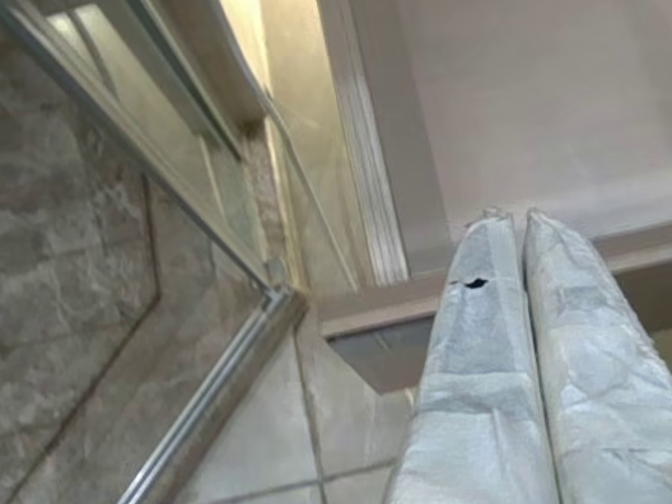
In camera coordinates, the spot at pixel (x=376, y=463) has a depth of 73.0 centimeters.
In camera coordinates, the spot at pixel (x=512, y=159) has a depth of 53.5 centimeters.
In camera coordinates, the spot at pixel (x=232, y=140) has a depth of 75.4 centimeters.
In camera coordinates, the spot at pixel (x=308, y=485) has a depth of 72.7 centimeters.
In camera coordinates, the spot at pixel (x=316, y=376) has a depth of 76.2 centimeters.
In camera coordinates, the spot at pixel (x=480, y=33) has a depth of 56.3 centimeters.
